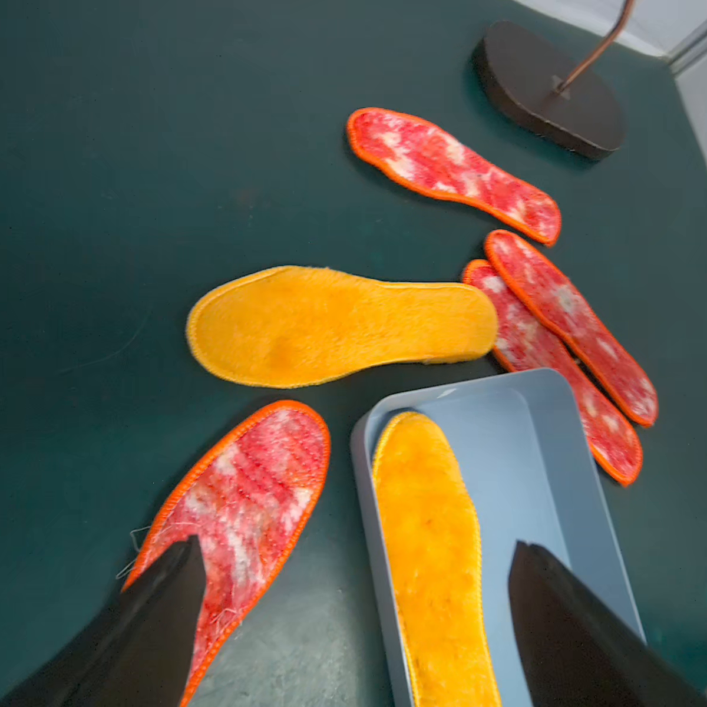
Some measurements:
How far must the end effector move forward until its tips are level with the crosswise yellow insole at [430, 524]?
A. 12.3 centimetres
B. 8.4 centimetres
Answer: A
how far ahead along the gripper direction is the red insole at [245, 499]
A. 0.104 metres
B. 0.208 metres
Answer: A
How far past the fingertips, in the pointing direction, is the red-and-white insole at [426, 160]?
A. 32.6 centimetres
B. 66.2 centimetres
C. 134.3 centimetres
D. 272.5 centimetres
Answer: A
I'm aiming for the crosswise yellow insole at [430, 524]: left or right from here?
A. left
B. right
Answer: B
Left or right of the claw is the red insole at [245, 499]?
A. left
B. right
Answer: A
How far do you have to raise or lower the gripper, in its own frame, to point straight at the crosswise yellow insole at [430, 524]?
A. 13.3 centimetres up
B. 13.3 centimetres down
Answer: B
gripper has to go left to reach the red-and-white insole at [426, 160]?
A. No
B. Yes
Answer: A
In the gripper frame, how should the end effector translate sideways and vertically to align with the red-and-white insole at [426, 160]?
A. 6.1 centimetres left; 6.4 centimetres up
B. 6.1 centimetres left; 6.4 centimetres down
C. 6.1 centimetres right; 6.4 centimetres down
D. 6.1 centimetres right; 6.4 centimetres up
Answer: D
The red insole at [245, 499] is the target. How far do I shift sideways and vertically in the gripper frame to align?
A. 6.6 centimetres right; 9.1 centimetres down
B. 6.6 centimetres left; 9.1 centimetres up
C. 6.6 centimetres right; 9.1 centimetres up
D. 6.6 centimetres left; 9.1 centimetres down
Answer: D
